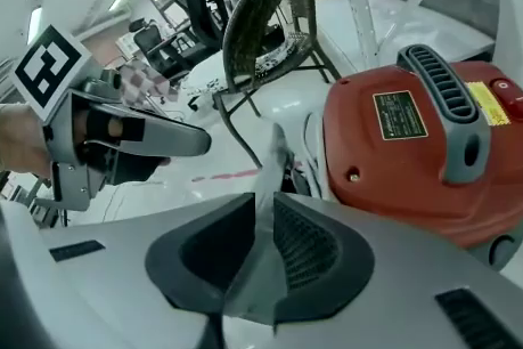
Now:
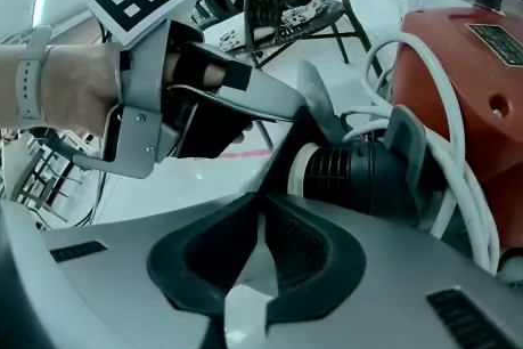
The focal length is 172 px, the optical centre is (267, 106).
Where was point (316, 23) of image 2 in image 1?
[288, 64]
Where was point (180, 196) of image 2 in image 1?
hidden
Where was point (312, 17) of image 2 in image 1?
[284, 59]
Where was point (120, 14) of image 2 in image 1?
moved
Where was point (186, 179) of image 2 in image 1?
[186, 199]
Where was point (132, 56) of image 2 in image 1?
moved
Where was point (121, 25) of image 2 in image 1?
moved
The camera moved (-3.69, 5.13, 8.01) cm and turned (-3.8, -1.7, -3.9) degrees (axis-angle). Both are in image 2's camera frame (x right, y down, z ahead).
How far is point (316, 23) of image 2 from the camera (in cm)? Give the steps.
Same point in image 1: (288, 64)
Lens distortion: too large to triangulate
Depth by eye ≈ 34.8 cm
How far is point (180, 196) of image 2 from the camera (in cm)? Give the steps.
Same point in image 1: hidden, so can't triangulate
Depth by eye ≈ 66.0 cm
